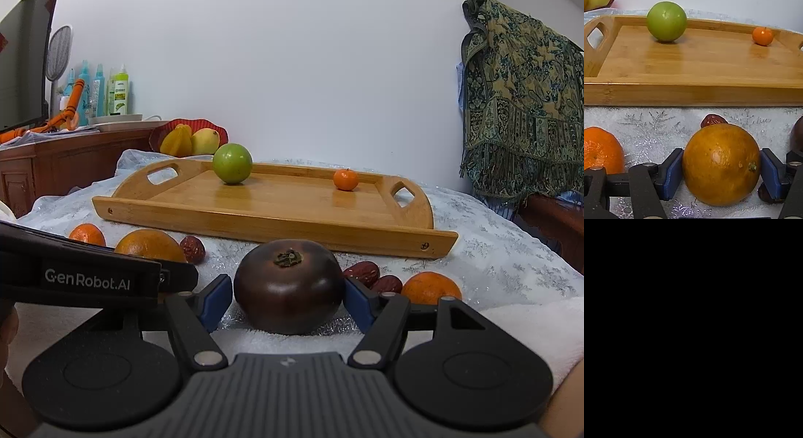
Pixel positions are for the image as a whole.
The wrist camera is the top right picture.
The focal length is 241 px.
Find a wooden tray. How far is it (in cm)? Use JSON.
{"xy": [706, 93], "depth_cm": 22.1}
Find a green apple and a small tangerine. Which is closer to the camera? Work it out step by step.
Green apple: pixel (667, 20), depth: about 31.8 cm
Small tangerine: pixel (763, 35), depth: about 40.2 cm
Depths: 31.8 < 40.2
Answer: green apple
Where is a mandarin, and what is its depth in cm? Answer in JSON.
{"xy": [594, 149], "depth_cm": 13.2}
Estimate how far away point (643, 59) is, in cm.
28.4
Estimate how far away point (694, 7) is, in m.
0.75
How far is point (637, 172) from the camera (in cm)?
9.4
